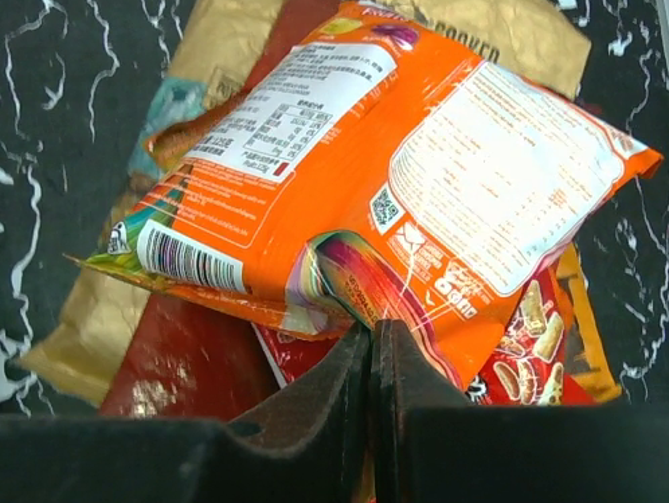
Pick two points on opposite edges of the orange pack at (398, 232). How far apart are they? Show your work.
Physical size ≈ 10.4 cm
Edge pixels: (244, 98), (504, 323)
Apparent size = √((504 − 244)² + (323 − 98)²) = 344 px
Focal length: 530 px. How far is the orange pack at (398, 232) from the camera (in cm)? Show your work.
Depth = focal length × physical size / apparent size = 530 × 10.4 / 344 = 16.0 cm
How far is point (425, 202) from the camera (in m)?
0.14
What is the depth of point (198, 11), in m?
0.25
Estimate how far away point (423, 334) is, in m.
0.14
